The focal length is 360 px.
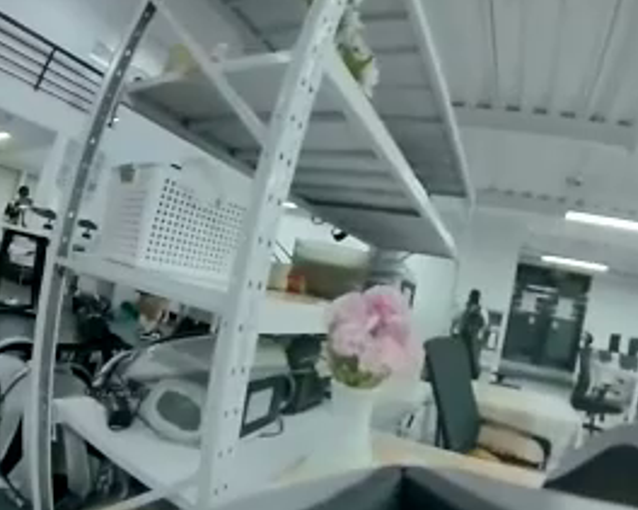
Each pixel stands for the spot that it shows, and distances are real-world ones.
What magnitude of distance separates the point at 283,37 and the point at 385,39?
358 millimetres

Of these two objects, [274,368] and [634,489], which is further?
[274,368]

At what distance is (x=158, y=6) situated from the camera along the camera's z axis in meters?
0.834

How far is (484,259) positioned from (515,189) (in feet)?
3.326

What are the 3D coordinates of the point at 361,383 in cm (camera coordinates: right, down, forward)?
(4.4, 14.1, 38.4)

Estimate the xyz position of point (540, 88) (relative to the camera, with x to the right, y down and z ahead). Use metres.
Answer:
(1.642, -1.341, 2.379)

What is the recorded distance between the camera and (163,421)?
0.762 m

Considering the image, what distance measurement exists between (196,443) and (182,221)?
19.11 inches

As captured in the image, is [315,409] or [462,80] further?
[462,80]

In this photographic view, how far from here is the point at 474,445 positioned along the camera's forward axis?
120.6cm

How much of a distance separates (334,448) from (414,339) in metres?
0.156

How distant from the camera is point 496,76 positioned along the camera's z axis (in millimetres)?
2455

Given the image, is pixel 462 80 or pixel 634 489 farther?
pixel 462 80

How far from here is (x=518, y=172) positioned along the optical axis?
3766mm

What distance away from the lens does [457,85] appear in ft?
9.004

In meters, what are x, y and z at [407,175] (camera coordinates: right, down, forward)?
(0.247, -0.232, 1.016)

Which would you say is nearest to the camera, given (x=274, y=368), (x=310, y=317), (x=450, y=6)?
(x=310, y=317)

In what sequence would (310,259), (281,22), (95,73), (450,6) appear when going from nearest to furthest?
(281,22), (310,259), (450,6), (95,73)

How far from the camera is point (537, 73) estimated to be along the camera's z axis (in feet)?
7.339

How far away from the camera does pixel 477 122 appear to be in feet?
9.479

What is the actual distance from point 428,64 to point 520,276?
390.5 cm

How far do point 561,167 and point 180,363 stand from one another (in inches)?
157.55

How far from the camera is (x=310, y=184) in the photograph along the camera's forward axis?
4.671 ft
